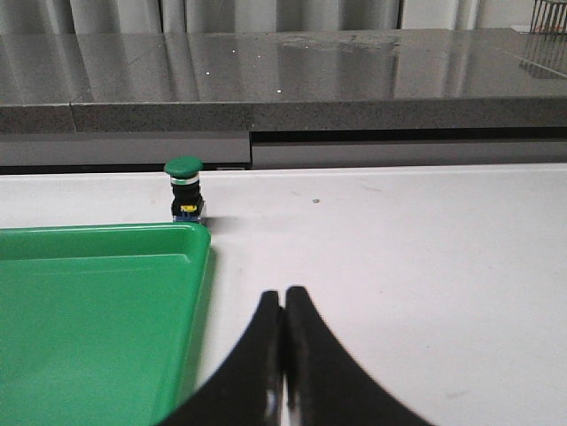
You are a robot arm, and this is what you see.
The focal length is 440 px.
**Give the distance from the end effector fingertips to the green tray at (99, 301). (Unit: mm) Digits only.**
303

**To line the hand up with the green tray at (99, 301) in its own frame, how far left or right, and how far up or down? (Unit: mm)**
left by 158, down by 137

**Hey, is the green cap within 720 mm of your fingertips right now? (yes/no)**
yes

